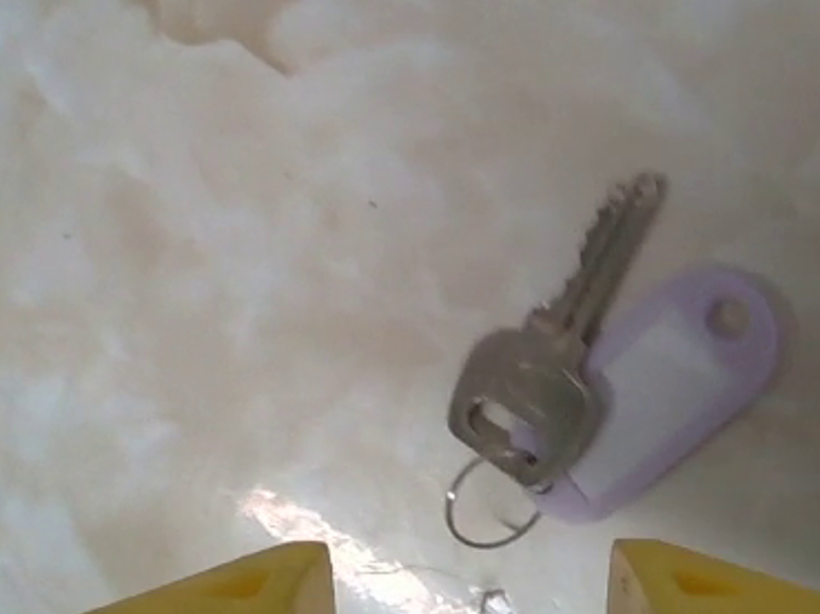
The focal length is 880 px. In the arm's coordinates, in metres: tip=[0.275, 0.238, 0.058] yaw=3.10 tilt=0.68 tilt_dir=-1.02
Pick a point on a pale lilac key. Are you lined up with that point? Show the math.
Pale lilac key: at (679, 366)
Where the gripper would land if lowered straight down: (596, 502)
Error right in the image ≈ 0.014 m
Error up in the image ≈ 0.022 m
Image right, in the arm's axes = (cos(yaw), sin(yaw)) = (cos(3.10), sin(3.10)) = (-0.999, 0.042)
Image up, in the arm's axes = (-sin(yaw), cos(yaw)) = (-0.042, -0.999)
Move = error right × image right + error up × image up = 0.014 × (-0.999, 0.042) + 0.022 × (-0.042, -0.999) = (-0.015, -0.021) m
Target = tip + move = (0.275, 0.238) + (-0.015, -0.021) = (0.260, 0.217) m
Distance to move = √((-0.015)² + (-0.021)²) = 0.026 m
Lined up (within 0.02 m)? 0.026 ≥ 0.02, so no
